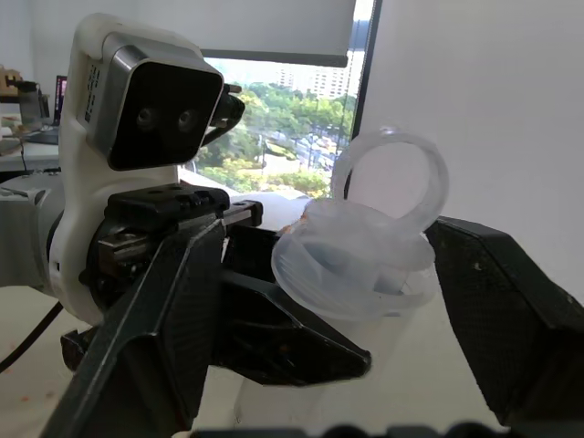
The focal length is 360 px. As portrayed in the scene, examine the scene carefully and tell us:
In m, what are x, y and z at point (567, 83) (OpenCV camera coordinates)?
(0.414, -0.201, 0.527)

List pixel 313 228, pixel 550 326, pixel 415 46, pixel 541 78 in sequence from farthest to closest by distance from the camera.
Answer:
pixel 415 46 > pixel 541 78 > pixel 313 228 > pixel 550 326

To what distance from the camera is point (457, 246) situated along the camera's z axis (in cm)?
8.3

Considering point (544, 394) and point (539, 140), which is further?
point (539, 140)

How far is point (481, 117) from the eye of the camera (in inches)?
24.71

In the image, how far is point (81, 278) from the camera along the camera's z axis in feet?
0.44

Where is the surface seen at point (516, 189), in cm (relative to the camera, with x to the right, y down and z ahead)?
(37.8, -5.0, 59.0)

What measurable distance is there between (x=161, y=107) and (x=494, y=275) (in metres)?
0.11

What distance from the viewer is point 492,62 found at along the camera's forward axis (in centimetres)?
60.7

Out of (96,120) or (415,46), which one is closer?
(96,120)

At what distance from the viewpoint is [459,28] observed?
648 mm

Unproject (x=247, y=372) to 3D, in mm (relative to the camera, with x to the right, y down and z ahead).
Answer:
(-12, 47, 110)

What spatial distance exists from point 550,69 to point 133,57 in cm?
64.9

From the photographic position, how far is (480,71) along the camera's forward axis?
623 mm

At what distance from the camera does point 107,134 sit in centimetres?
11.8

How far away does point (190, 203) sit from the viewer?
14.2 cm

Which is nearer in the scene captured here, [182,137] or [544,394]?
[544,394]

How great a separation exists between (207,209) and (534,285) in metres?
0.12

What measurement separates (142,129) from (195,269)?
6.9 cm

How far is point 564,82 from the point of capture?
530 millimetres

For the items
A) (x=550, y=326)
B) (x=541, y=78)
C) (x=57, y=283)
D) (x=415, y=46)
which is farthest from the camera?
(x=415, y=46)

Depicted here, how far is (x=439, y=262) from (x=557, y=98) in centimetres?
61.2

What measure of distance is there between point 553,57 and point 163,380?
694 millimetres
